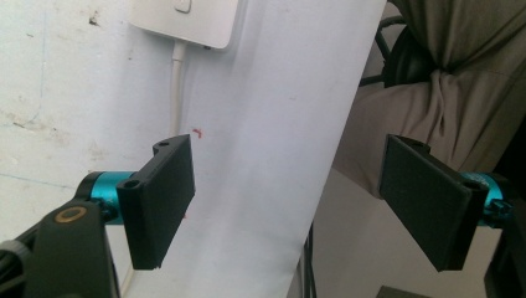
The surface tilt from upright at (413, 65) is 51 deg.
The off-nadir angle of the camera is 15 deg.
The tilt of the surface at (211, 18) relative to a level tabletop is 2 deg.
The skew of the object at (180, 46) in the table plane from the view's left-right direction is 80 deg.
